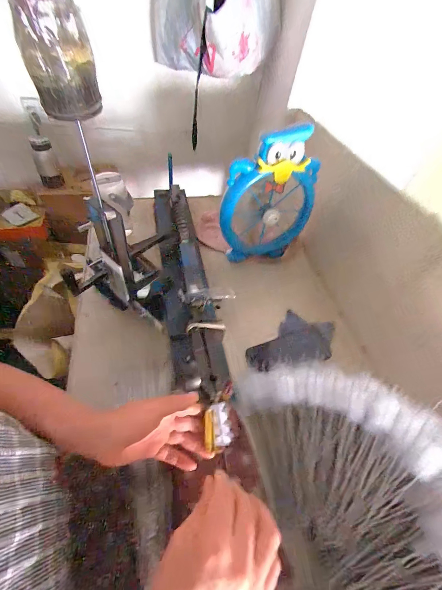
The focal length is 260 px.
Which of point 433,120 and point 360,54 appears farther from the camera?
point 433,120

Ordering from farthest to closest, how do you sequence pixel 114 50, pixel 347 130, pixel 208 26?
1. pixel 347 130
2. pixel 208 26
3. pixel 114 50

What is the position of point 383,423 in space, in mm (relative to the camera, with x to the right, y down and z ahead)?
(200, 164, 341)

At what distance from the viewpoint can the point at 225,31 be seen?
68.5cm

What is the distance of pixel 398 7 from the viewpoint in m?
0.848

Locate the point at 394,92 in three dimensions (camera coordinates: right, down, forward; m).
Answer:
(0.643, -0.754, 1.106)

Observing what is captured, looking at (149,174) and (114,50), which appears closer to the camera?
(114,50)

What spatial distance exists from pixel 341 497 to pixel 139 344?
52.3cm

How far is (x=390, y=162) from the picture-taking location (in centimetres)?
136.4

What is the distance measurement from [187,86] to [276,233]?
758 millimetres

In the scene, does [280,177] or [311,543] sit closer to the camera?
[311,543]

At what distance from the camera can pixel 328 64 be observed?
871mm

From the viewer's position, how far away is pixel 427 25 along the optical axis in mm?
937

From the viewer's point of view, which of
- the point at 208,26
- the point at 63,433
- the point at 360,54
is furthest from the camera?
the point at 360,54

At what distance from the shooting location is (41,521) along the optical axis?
0.219m

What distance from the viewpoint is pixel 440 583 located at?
29.3cm

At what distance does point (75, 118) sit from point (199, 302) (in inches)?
10.85

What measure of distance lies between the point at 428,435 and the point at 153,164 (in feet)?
4.166

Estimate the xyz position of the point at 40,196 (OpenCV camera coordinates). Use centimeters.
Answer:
(-76.8, -40.9, 108.0)

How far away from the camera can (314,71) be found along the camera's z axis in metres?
0.850

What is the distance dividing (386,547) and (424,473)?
4.30 inches

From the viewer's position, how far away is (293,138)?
0.563 meters

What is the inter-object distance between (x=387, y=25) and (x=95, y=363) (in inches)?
51.06
